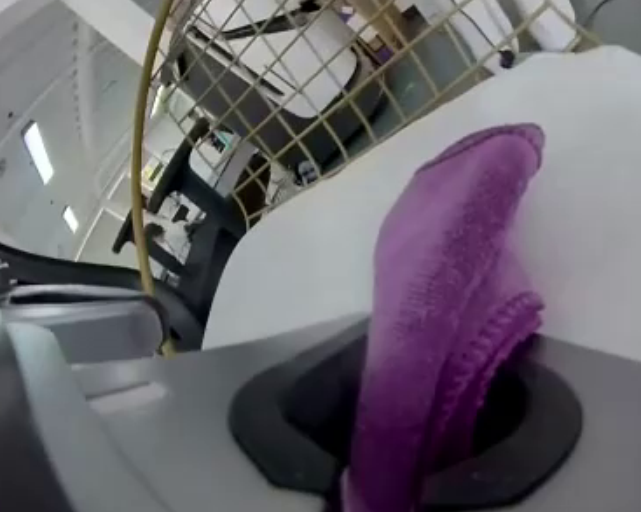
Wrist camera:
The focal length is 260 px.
Along the optical axis, the spot at (385, 173) lies beyond the spot at (441, 289) by 134 millimetres.
The spot at (613, 9) appears at a camera distance of 230 millimetres.
From the viewpoint of this photo, the spot at (236, 292) is 298 millimetres away.
Of the two, the spot at (461, 304) and the spot at (337, 186), the farther is the spot at (337, 186).
Along the camera's viewing axis, the spot at (198, 243) is 916 millimetres out.
The real-world distance between the spot at (461, 304) and the spot at (198, 243) is approximately 963 millimetres.
